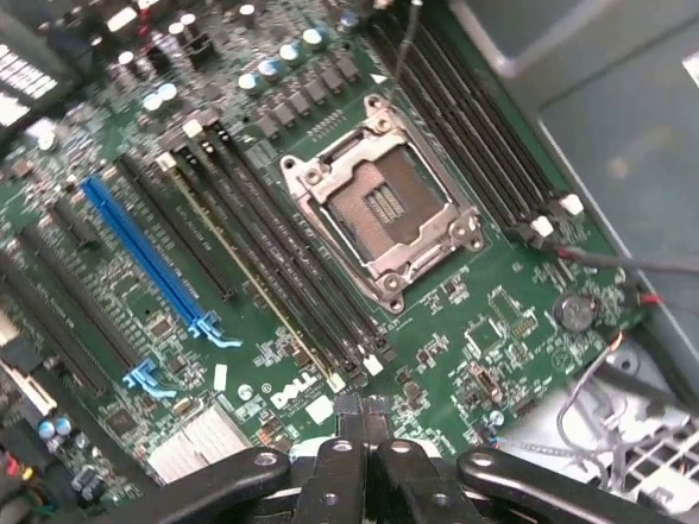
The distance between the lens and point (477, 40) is 10.1 in.
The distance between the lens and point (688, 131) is 7.1 in.
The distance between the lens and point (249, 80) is 9.3 in.
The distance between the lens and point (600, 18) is 7.1 in.
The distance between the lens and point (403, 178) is 9.9 in.
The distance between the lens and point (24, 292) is 9.0 in.
